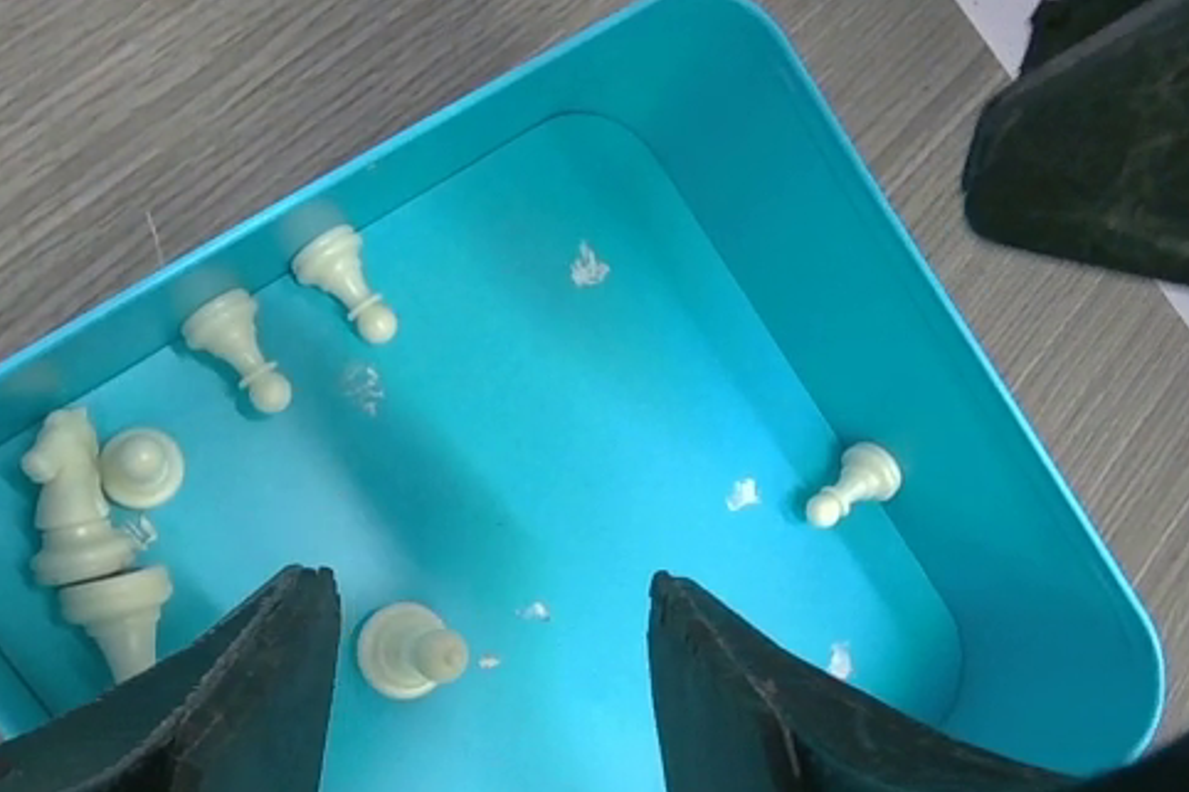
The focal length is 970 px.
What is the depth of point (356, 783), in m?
0.20
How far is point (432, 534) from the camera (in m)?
0.21
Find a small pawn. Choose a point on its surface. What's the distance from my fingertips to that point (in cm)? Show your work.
Where the fingertips would meet: at (491, 595), depth ≈ 14.9 cm
Small pawn: at (869, 472), depth ≈ 23.8 cm
Forward = object depth - fingertip depth = 23.8 - 14.9 = 8.9 cm
Right of the fingertips ≈ 9.1 cm
Down from the fingertips ≈ -1.9 cm
Straight-line distance = √(forward² + right² + down²) = √(8.9² + 9.1² + (-1.9)²) = 12.9 cm
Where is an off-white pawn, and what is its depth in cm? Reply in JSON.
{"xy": [112, 608], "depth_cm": 17.1}
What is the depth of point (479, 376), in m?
0.22
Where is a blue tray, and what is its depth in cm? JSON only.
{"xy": [662, 292], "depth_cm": 23.8}
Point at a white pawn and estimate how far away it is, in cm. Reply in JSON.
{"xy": [326, 262], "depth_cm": 19.7}
